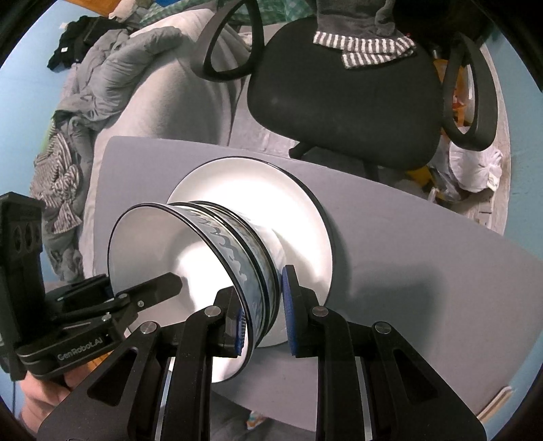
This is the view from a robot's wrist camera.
Q: In three-dimensional space, how far apart are the point at (360, 197) and the point at (242, 271)?
A: 14 centimetres.
Q: Find the table. Give the pixel, then the depth in centimeters.
A: (424, 271), 16 centimetres
Q: Next, the distance between the black office chair located at (343, 102) and the point at (296, 390).
A: 52 centimetres.
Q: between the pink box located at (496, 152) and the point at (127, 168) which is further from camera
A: Can't see any pink box.
Q: Find a plate and give the pixel.
A: (295, 197)
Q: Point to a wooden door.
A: Not in frame.
